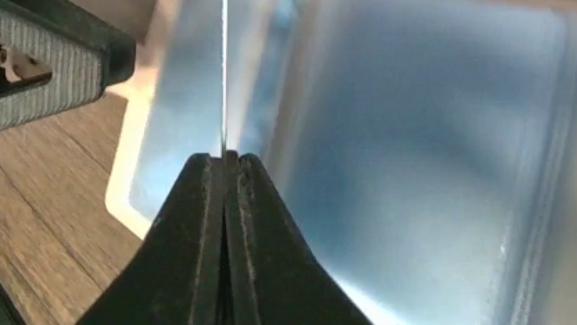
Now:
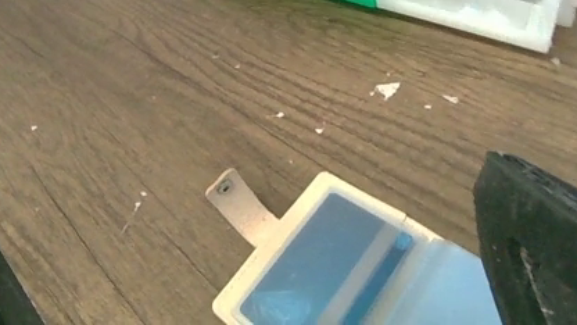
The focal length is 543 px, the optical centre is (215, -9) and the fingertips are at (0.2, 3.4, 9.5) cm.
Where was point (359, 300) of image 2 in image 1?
[249, 121]
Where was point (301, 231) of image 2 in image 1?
[169, 55]
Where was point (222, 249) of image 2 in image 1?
[106, 117]
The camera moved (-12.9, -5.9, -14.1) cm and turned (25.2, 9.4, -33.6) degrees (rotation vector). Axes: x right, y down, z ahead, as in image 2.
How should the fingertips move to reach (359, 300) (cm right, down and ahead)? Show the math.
In image 1: (249, 121)
Lens distortion: small
With the camera's turn undone = (249, 121) rotated by (-25.2, -9.4, 33.6) degrees = (-19, 381)
Shift in x = -19 - 359 = -378 px
Pixels from centre = -19 - 215 = -234 px
Depth = (focal length * move right - pixels from centre * move ahead) / shift = (543 * (-12.9) - (-234) * (-14.1)) / (-378) = (-7004.7 - 3299.4) / (-378) = -10304.1 / (-378) = 27.3 cm
Right of the camera = (x - centre x) * depth / focal length = (359 - 215) * 27.3 / 543 = 7.2 cm
Down from the camera = (y - centre y) * depth / focal length = (300 - (-9)) * 27.3 / 543 = 15.5 cm
Offset = (right, down, depth) - fingertips = (7.2, 15.5, 27.3) - (0.2, 3.4, 9.5) = (7.0, 12.1, 17.8) cm
Between the fingers? no
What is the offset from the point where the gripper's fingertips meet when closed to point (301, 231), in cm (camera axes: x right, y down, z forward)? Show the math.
In image 1: (169, 55)
Lens distortion: small
With the camera's turn undone = (169, 55) rotated by (-25.2, -9.4, 33.6) degrees = (-44, 245)
Shift in x = -44 - 301 = -345 px
Pixels from centre = -44 - 215 = -259 px
Depth = (focal length * move right - pixels from centre * move ahead) / shift = (543 * (-12.9) - (-259) * (-14.1)) / (-345) = (-7004.7 - 3651.9) / (-345) = -10656.6 / (-345) = 30.9 cm
Right of the camera = (x - centre x) * depth / focal length = (301 - 215) * 30.9 / 543 = 4.9 cm
Down from the camera = (y - centre y) * depth / focal length = (231 - (-9)) * 30.9 / 543 = 13.7 cm
Offset = (right, down, depth) - fingertips = (4.9, 13.7, 30.9) - (0.2, 3.4, 9.5) = (4.7, 10.3, 21.4) cm
Between the fingers? no
